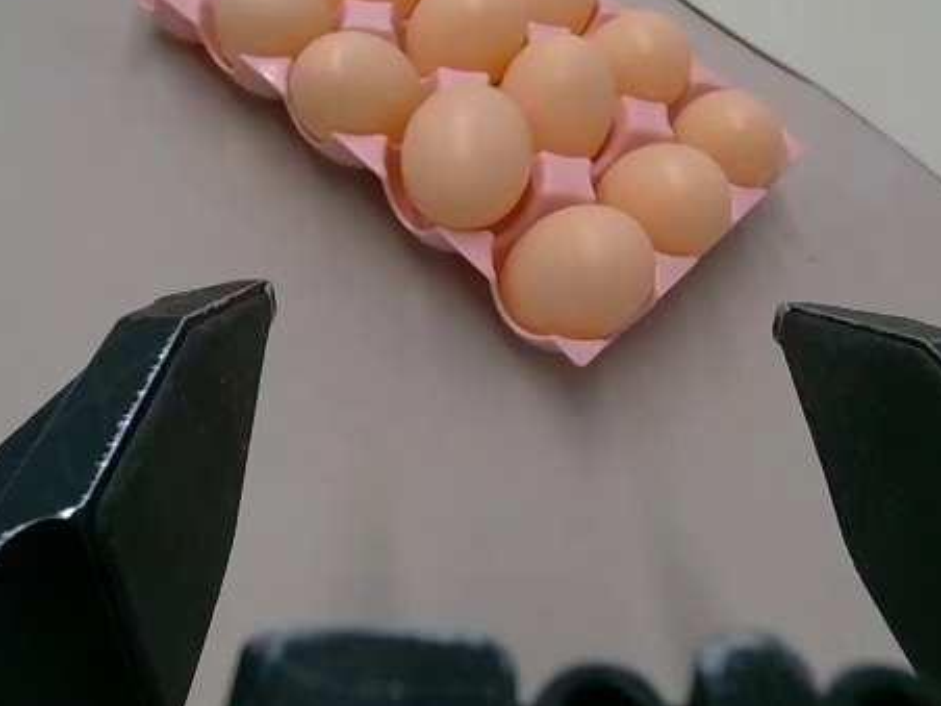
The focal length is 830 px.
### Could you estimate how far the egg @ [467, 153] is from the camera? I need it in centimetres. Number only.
23.4

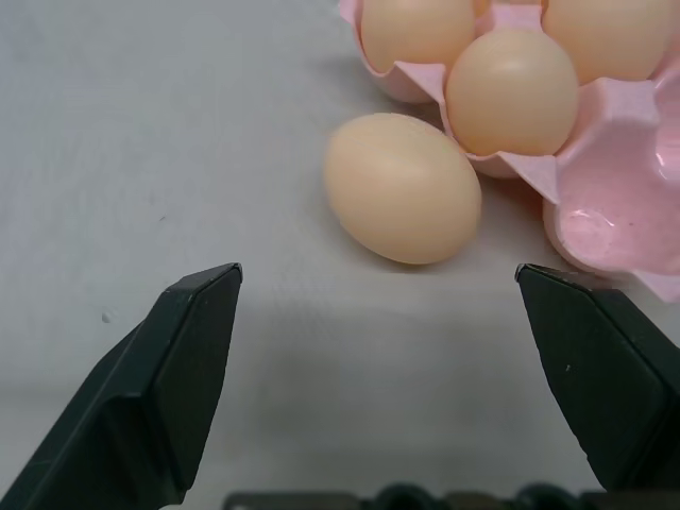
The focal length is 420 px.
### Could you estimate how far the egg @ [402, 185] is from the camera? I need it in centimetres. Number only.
11.2

